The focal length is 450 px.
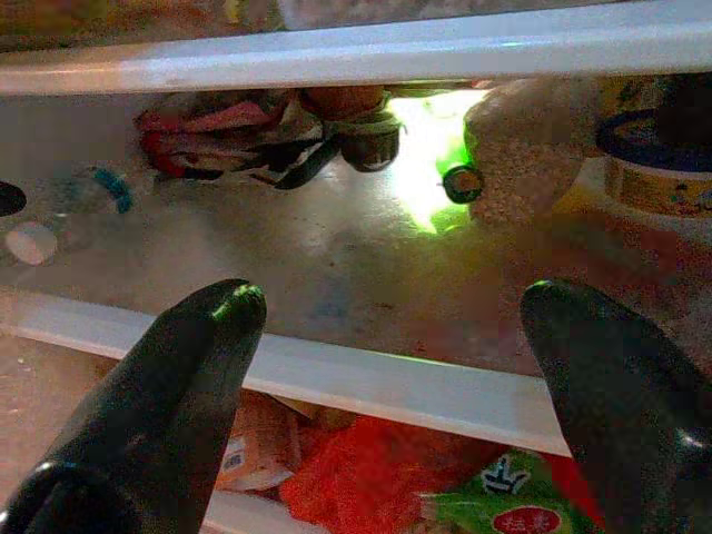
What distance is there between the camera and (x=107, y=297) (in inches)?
12.20

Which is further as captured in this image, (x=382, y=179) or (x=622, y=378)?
(x=382, y=179)

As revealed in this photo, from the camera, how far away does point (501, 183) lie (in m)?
0.32

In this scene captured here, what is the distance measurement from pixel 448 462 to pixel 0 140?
386mm

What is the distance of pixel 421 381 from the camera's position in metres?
0.22

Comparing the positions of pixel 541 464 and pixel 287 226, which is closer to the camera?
pixel 541 464

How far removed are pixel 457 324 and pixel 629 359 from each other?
0.604ft

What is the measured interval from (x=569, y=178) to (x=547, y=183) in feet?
0.06

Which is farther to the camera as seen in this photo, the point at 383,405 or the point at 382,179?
the point at 382,179

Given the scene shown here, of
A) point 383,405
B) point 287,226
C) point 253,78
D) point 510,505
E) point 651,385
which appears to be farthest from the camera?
point 287,226

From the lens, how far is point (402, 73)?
4.19 inches

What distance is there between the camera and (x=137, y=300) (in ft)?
0.99

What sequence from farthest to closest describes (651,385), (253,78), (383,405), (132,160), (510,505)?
(132,160)
(510,505)
(383,405)
(253,78)
(651,385)

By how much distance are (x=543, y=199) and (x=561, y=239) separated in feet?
0.10

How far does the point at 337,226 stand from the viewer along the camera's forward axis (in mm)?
362

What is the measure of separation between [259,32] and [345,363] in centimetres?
15.6

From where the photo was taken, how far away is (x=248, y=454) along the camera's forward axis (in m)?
0.36

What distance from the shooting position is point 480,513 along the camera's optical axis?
0.844ft

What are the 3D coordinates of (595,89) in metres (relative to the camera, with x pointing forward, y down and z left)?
(0.332, -0.123, -0.173)

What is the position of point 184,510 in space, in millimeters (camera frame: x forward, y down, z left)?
(63, 35, 25)

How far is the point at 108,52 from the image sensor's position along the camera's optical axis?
14.3cm

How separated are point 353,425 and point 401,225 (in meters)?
0.15

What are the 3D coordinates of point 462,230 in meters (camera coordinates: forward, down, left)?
(0.333, -0.020, -0.076)
